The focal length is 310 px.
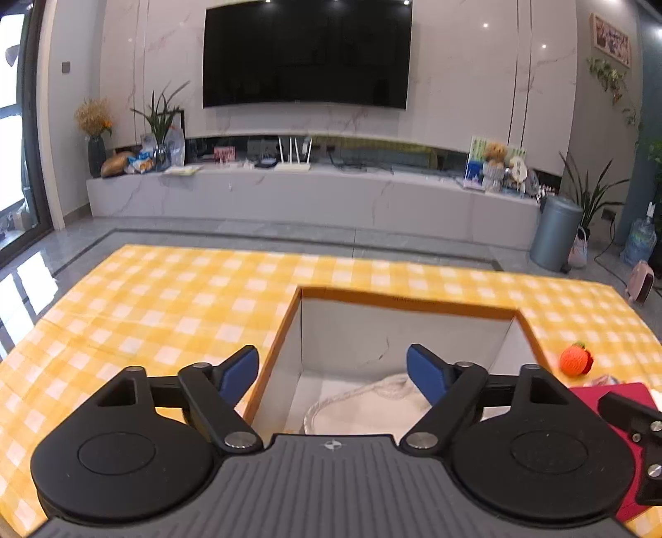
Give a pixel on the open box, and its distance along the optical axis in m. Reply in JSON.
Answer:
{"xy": [408, 306], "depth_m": 0.261}

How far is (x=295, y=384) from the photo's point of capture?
0.954 feet

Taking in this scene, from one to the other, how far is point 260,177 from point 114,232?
1.006 meters

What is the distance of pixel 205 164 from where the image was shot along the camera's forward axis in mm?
1772

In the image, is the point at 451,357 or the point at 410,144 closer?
the point at 451,357

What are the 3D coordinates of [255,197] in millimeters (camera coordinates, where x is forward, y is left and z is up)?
(1650, 432, 445)

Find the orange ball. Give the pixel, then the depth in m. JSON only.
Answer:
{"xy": [575, 359], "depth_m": 0.298}

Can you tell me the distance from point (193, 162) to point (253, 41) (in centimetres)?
88.7

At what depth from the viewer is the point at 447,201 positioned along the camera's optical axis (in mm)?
1543

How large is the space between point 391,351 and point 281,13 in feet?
5.910

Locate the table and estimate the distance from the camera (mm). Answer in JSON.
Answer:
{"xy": [166, 298], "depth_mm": 415}

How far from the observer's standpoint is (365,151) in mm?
1713

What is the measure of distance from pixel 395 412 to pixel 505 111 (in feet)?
6.164

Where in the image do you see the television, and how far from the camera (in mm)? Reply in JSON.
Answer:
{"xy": [306, 54], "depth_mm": 1340}

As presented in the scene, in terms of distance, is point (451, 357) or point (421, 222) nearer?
point (451, 357)

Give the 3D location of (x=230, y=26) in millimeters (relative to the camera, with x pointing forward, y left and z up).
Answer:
(1256, 585, 1430)

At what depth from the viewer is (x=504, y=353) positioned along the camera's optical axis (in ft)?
0.853

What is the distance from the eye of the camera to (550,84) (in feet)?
4.153

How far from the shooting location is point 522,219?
151.7 centimetres

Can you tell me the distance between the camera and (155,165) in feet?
5.422

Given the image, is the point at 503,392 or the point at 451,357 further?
the point at 451,357
